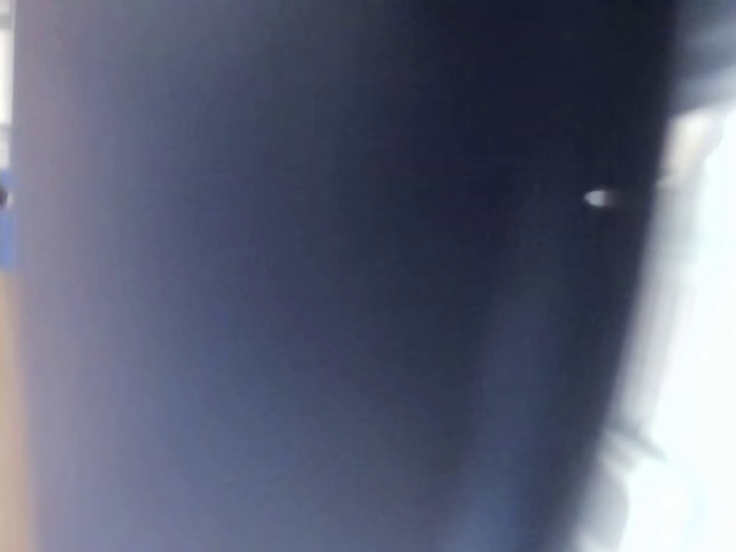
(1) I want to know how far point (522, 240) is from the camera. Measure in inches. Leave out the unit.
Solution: 11.4
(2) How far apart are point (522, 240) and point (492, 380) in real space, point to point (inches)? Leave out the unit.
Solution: 4.7
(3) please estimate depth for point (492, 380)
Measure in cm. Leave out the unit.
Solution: 30.8
